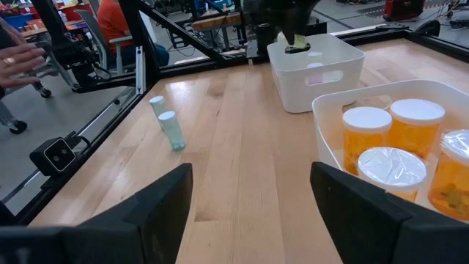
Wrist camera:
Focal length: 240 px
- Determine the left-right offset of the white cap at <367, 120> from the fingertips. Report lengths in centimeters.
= right: 12.5
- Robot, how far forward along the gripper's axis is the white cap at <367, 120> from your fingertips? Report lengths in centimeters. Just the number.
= 13.5
